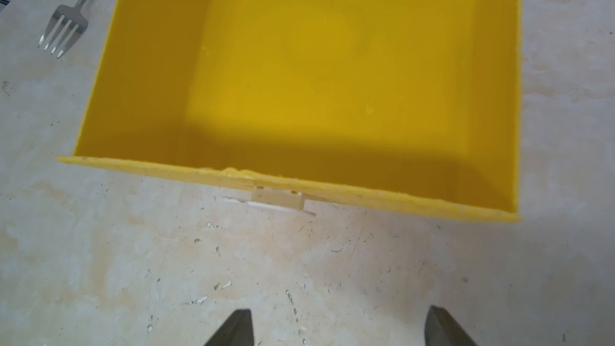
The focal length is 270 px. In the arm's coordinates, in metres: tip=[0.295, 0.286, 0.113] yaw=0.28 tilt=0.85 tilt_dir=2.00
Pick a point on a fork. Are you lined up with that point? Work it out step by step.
Fork: pixel (64, 27)
Going straight down, the gripper lands at: (367, 295)
Offset right in the picture ~ -0.346 m
Offset up in the picture ~ 0.262 m
Picture right, in the arm's axes = (cos(yaw), sin(yaw)) = (cos(0.28), sin(0.28)) = (0.961, 0.276)
Picture up, in the arm's axes = (-sin(yaw), cos(yaw)) = (-0.276, 0.961)
Move = offset right * picture right + offset up * picture up = -0.346 * (0.961, 0.276) + 0.262 * (-0.276, 0.961) = (-0.405, 0.156) m
Target = tip + move = (0.295, 0.286) + (-0.405, 0.156) = (-0.110, 0.442) m
Length of the move = sqrt((-0.405)**2 + 0.156**2) = 0.434 m
Lined up (within 0.02 m)? 0.434 >= 0.02, so no
